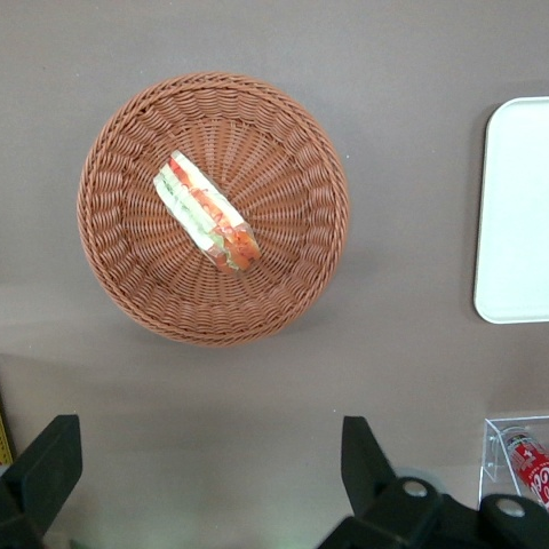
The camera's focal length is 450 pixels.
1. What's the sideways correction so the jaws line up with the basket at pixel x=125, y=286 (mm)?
126 millimetres to the left
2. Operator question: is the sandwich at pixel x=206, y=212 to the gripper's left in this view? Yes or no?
Yes
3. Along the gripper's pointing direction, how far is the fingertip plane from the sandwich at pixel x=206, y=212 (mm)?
About 276 millimetres
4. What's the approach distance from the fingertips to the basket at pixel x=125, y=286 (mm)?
About 346 millimetres
